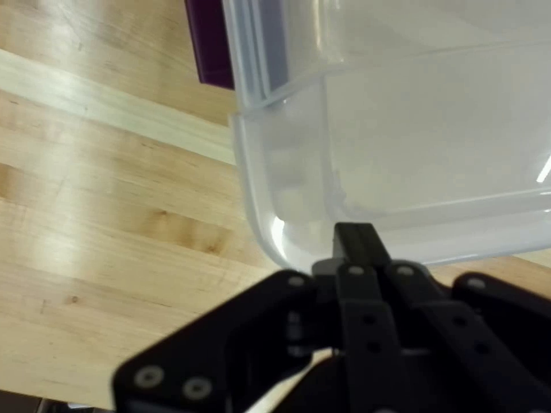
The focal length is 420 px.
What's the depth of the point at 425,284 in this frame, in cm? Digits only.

11.9

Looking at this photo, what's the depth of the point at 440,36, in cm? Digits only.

31.4

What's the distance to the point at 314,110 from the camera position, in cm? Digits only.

31.8

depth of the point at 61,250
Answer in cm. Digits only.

33.9

